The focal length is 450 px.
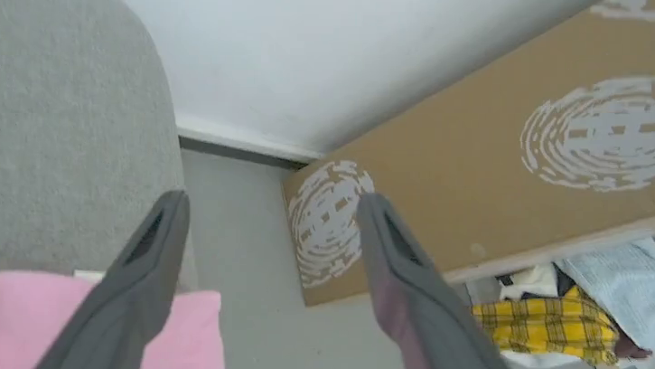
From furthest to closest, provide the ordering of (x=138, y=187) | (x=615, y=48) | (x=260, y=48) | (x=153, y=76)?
(x=260, y=48) > (x=615, y=48) > (x=153, y=76) > (x=138, y=187)

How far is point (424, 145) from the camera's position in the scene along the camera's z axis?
664mm

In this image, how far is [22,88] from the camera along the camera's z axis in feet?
0.748

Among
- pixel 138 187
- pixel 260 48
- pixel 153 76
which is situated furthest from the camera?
pixel 260 48

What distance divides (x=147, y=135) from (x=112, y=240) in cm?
8.3

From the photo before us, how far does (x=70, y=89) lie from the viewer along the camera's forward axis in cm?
25.3

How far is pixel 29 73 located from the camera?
0.234 meters

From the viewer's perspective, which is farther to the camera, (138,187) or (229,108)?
(229,108)

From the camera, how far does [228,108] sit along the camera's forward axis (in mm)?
688

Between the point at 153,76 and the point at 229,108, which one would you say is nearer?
the point at 153,76

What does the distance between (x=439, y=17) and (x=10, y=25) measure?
53.8cm

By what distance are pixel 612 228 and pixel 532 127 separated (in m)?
0.137

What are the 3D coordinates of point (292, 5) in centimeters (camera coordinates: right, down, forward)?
(-4.4, -22.1, 53.6)

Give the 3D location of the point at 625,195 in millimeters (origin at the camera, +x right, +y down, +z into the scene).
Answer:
(303, 10, 492)

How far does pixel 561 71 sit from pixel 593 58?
34 mm

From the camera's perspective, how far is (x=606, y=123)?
1.655ft

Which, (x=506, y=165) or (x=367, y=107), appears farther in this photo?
(x=367, y=107)

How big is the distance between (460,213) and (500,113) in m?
0.139

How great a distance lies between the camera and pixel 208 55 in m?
0.585

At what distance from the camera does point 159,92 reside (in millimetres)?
318

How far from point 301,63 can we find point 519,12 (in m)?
0.319

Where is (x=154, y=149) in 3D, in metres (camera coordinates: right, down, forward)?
(-0.118, -0.023, 0.291)

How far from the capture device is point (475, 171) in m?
0.601
